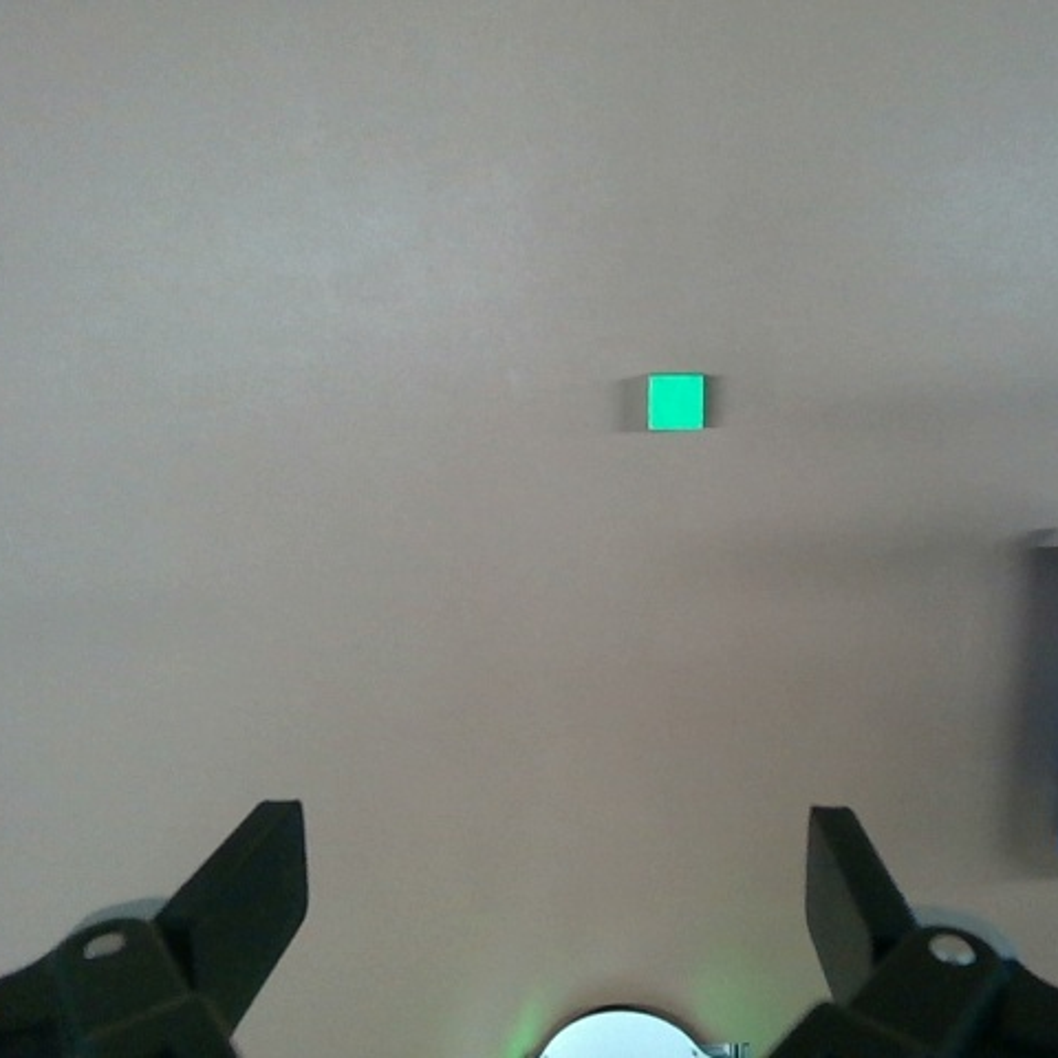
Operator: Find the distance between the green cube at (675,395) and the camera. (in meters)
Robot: Estimated at 0.55 m.
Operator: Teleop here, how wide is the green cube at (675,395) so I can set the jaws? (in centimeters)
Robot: Something like 4 cm.
